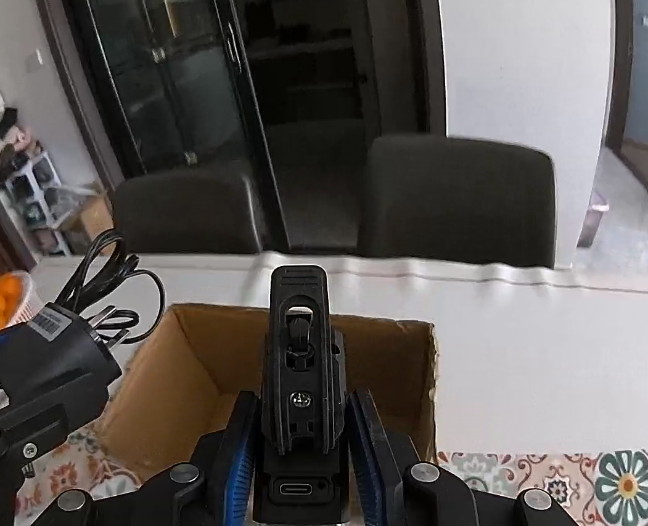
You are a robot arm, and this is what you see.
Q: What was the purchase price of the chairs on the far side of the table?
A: The price of the chairs cannot be determined from the photo.
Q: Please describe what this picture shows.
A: The picture shows a black gripper in front of an open box on a covered table, with a dark plug and cable at the left and two chairs and a glass-doored area behind.
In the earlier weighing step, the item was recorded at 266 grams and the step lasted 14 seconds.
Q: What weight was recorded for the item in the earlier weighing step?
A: The recorded weight was 266 grams.
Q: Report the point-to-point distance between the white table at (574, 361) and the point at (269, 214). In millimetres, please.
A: The distance is about 1504 millimetres.
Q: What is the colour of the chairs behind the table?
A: The chairs are dark grey or black.
